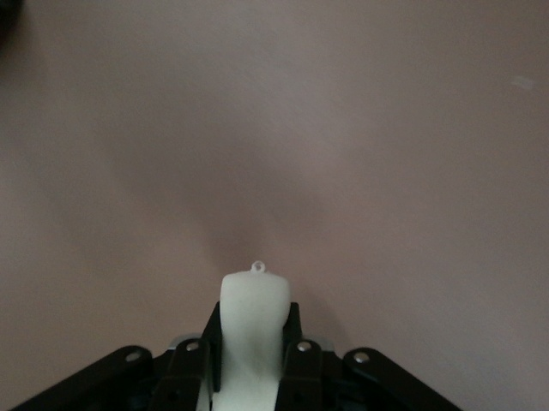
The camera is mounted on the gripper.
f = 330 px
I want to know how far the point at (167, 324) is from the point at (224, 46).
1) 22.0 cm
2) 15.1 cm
1
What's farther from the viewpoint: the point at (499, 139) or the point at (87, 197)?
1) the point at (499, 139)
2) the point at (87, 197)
2
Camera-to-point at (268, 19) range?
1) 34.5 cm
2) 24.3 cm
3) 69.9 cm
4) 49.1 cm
2
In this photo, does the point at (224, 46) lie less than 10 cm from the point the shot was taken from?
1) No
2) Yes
1
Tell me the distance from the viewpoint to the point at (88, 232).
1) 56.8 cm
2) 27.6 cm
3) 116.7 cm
2
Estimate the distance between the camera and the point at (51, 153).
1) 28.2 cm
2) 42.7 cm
1
